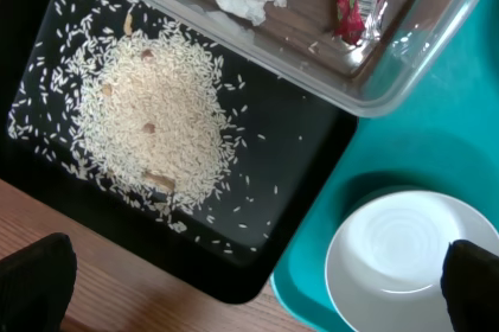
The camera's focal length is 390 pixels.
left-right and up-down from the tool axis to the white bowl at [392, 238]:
10.3 cm to the right, 14.9 cm down
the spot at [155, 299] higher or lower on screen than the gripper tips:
Lower
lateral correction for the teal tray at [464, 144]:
Right
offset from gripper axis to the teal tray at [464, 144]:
15.2 cm to the right, 7.4 cm down
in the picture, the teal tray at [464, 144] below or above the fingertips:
Above
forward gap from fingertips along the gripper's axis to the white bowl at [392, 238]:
16.0 cm
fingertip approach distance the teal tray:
18.1 cm
